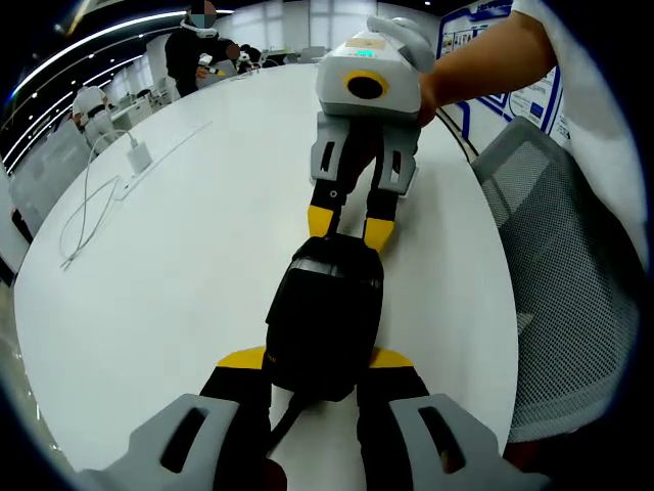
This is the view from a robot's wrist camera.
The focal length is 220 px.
What's the depth of the spot at (401, 75) in this frame? A rough figure will do.
It's about 4 inches away.
What's nearer the camera in this picture, the spot at (205, 166) or the spot at (441, 278)?
The spot at (441, 278).
How far off is the spot at (418, 316) from whoever took this picture? A rough figure will do.
That's 6 inches.
Need to know the nearer one: the spot at (483, 172) or the spot at (310, 428).
That's the spot at (310, 428).
How much distance separates the camera from the spot at (454, 322)? A rough figure will do.
Roughly 6 inches from the viewpoint.
